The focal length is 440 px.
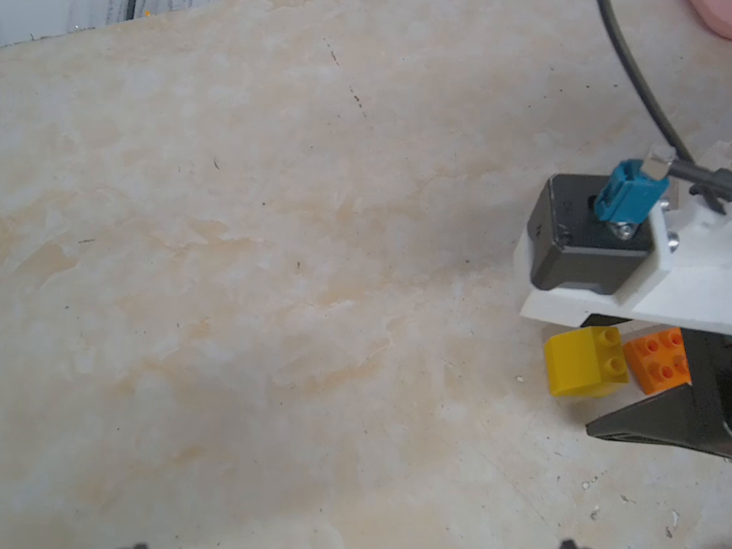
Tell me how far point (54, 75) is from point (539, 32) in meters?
0.41

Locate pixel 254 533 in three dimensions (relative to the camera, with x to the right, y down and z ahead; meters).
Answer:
(-0.059, 0.128, 0.218)

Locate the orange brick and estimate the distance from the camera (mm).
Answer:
[656,364], 263 mm

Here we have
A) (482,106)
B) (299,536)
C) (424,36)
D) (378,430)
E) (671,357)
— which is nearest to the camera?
(299,536)

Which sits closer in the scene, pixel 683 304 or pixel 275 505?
pixel 683 304

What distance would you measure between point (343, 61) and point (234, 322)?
229mm

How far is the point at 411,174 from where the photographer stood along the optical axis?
32.8 centimetres

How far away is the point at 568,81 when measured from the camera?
1.238ft

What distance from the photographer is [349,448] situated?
0.789ft

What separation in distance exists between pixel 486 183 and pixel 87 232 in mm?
282

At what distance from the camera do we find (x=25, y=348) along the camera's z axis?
0.826 ft

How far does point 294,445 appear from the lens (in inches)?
9.40

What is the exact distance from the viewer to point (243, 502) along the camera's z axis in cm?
22.4

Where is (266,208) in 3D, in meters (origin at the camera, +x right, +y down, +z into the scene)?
(-0.071, -0.042, 0.307)

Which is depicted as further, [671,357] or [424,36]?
[424,36]

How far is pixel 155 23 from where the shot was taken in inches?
15.15

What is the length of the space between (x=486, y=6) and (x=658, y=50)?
147 mm

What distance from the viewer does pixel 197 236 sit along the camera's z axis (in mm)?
294
